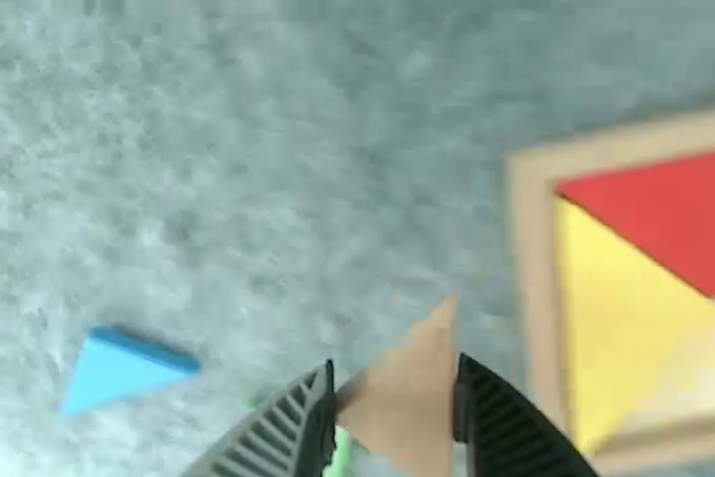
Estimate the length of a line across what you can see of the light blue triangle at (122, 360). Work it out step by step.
Real size: about 2.4 cm
Endpoints: (112, 328), (133, 395)
Size in pixels = sqrt((133 - 112)^2 + (395 - 328)^2) = 70 px
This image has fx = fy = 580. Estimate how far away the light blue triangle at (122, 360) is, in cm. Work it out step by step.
Distance = focal length * real size / size in pixels = 580 * 2.4 / 70 = 19.9 cm
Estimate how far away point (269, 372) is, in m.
0.194
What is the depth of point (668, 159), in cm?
15.3
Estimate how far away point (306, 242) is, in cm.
17.3
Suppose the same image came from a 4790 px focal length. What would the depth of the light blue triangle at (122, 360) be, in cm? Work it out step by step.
Distance = focal length * real size / size in pixels = 4790 * 2.4 / 70 = 164.2 cm
